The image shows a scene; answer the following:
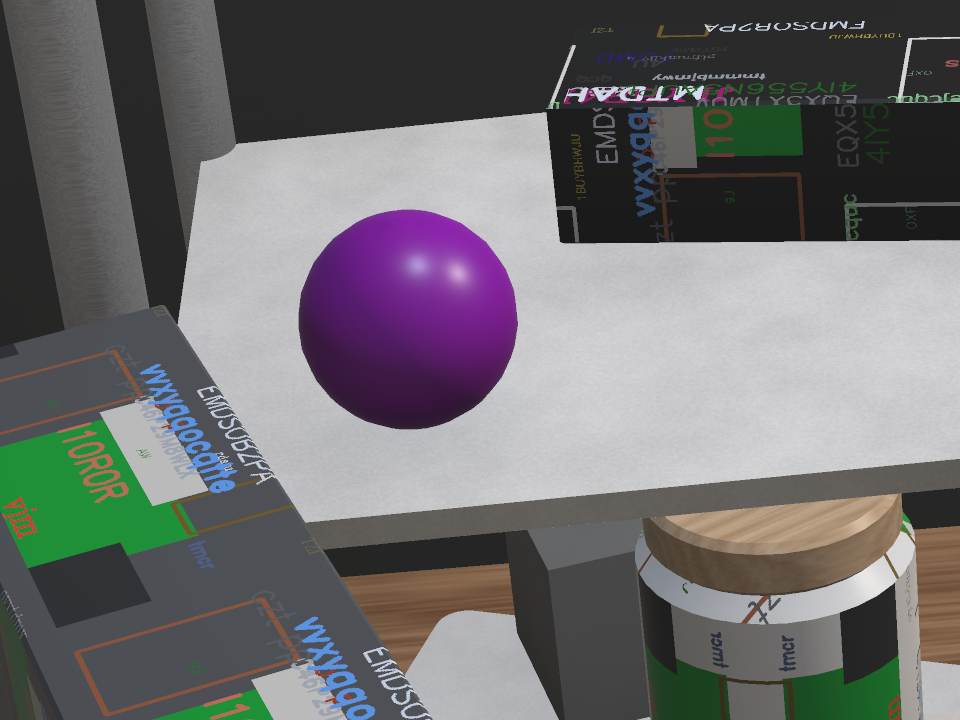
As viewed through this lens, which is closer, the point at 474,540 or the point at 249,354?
the point at 249,354

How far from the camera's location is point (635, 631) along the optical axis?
36.39 inches

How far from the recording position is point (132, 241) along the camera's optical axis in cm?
62.7

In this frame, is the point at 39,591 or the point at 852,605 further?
the point at 852,605

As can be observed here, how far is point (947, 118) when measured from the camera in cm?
72.5

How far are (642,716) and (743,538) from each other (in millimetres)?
181

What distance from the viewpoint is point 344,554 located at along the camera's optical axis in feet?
4.168

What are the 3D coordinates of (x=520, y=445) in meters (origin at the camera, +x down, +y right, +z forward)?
(0.018, 0.009, 0.681)

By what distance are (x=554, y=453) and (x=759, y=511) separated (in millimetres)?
116

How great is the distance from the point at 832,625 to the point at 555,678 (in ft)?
0.571

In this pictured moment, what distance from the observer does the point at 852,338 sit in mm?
706

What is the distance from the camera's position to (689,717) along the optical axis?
0.797 metres

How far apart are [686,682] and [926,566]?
22.4cm

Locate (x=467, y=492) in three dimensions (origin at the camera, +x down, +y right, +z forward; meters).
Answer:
(0.027, -0.003, 0.666)

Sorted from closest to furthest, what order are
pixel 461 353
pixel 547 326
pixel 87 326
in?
pixel 87 326, pixel 461 353, pixel 547 326

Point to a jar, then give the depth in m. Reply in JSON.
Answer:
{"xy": [782, 613], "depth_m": 0.772}

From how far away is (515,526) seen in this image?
0.664 metres

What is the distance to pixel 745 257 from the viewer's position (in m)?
0.745
